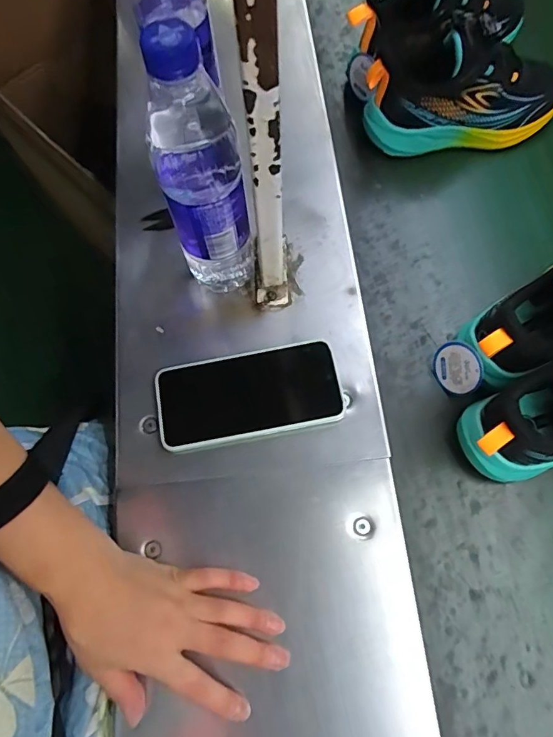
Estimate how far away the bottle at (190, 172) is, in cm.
35.7
